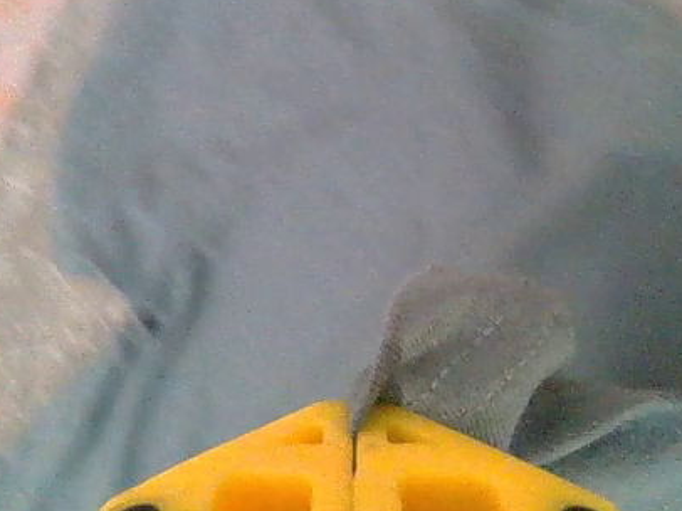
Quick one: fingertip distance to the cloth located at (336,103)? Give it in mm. roughly 194 mm
